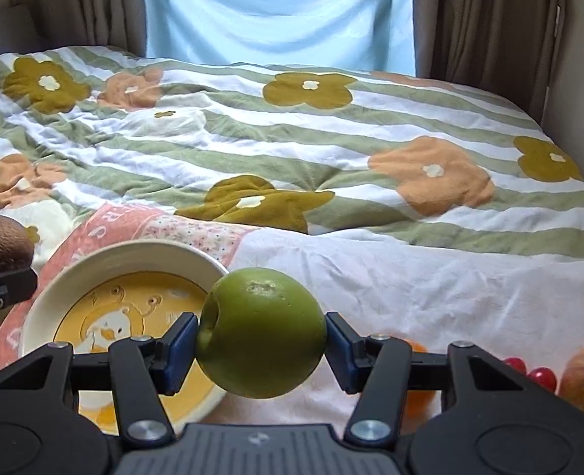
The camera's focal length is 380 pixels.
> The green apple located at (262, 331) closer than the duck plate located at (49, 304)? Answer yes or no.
yes
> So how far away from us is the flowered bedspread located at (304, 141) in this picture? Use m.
The camera sees the flowered bedspread located at (304, 141) at a depth of 0.872 meters.
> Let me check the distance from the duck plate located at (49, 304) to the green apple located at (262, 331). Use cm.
The 3D distance between the duck plate located at (49, 304) and the green apple located at (262, 331) comes to 27.7 centimeters.
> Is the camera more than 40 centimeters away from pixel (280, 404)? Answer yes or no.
no
